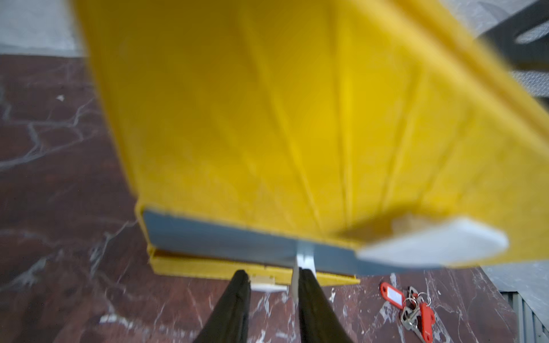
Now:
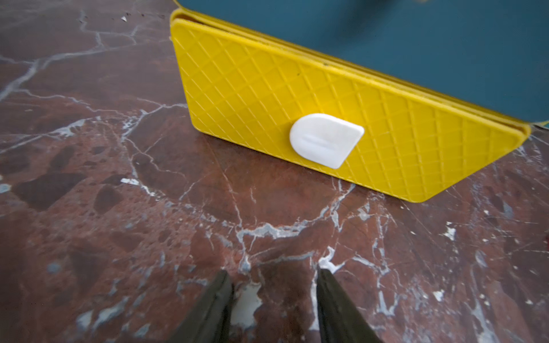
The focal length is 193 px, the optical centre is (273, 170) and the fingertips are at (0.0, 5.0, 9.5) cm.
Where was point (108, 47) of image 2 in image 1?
[49, 147]
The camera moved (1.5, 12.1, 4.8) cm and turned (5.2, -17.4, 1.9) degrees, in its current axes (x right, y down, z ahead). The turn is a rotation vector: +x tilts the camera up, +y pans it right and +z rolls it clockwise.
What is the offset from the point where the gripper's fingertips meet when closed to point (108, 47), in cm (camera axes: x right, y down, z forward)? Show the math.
Same point in image 1: (49, 147)
Lens distortion: small
With the camera's turn undone = (49, 147) rotated by (-5.2, 17.4, -1.9) degrees = (153, 173)
Disparity in y = 173 - 47 = 126 px
Pixels from centre = 173 - 170 = 3 px
Depth = (focal length * move down - pixels from centre * move ahead) / disparity = (193 * 12.1 - 3 * 4.8) / 126 = (2335.3 - 14.4) / 126 = 2320.9 / 126 = 18.4 cm
Right of the camera ≈ -15.8 cm
Down from the camera ≈ -11.1 cm
Offset = (right, down, depth) - fingertips = (-15.8, -11.1, 18.4) - (0.0, 5.0, 9.5) = (-15.8, -16.1, 8.9) cm
Is that point where the fingertips would close? no
